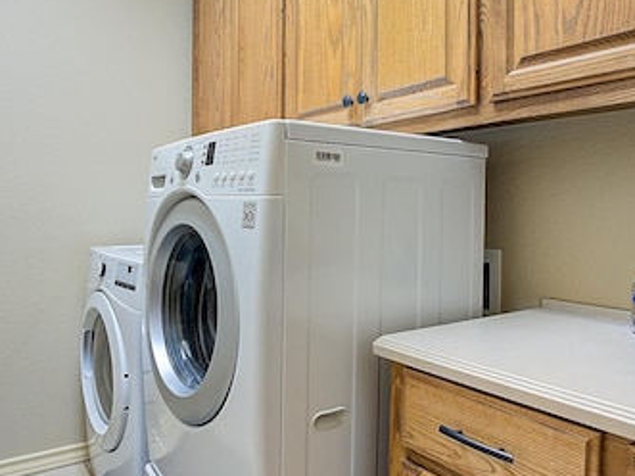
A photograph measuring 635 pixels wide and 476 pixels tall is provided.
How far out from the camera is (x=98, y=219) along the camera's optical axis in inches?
81.1

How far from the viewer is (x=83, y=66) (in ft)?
6.50

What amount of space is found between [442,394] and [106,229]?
66.1 inches

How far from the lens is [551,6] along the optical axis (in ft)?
3.37

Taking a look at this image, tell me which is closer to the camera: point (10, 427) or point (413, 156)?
point (413, 156)

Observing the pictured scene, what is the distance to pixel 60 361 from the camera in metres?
1.99

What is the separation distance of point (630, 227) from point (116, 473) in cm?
167

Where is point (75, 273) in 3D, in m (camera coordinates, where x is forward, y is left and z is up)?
(2.01, 1.06, -0.15)

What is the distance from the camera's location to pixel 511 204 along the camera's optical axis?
151 cm

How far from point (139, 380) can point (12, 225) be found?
933mm

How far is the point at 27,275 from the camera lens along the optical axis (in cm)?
190

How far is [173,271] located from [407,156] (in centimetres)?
68

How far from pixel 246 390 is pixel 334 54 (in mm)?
1024

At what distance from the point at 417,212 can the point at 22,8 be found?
1806mm

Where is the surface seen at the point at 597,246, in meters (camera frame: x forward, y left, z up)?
(1.35, -0.68, -0.01)

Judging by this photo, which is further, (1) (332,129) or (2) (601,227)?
(2) (601,227)

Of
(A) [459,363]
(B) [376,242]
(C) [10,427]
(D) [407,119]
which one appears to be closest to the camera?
(A) [459,363]

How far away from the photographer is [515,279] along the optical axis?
1.50m

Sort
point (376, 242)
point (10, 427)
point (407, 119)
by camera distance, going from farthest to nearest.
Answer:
point (10, 427), point (407, 119), point (376, 242)

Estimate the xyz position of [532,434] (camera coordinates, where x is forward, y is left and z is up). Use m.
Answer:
(0.79, -0.30, -0.29)

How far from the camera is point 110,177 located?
209cm

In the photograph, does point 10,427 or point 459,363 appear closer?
point 459,363

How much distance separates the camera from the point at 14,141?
1831mm
